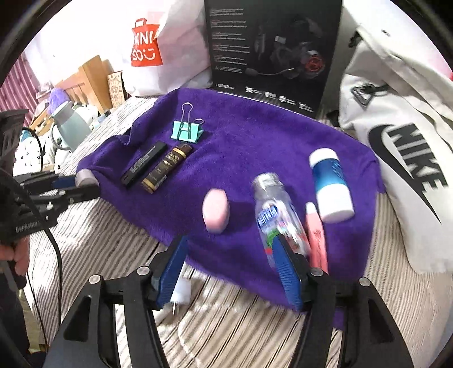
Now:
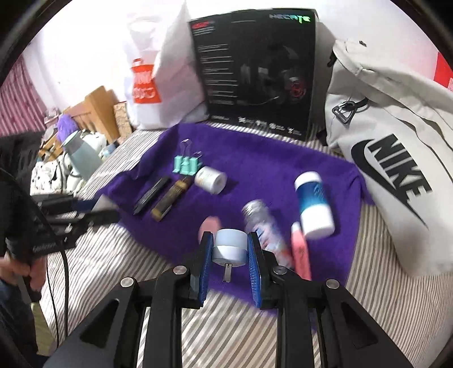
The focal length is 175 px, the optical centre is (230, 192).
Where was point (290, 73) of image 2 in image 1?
[309, 46]
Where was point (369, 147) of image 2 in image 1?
[388, 132]
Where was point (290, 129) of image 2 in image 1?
[301, 105]
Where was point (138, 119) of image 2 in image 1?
[133, 85]
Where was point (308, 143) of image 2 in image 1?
[319, 122]
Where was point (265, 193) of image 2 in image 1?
[276, 167]
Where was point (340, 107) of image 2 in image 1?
[359, 89]
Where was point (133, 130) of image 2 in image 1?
[127, 98]
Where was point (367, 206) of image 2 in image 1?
[378, 194]
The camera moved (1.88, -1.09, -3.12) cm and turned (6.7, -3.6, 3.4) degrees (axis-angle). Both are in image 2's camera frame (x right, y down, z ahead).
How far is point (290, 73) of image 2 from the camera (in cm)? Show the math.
In image 1: (309, 46)
Lens distortion: too large to triangulate
Depth ≈ 20.5 cm
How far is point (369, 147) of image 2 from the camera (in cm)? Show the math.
In image 1: (388, 132)
Lens distortion: too large to triangulate
Depth ≈ 16.0 cm
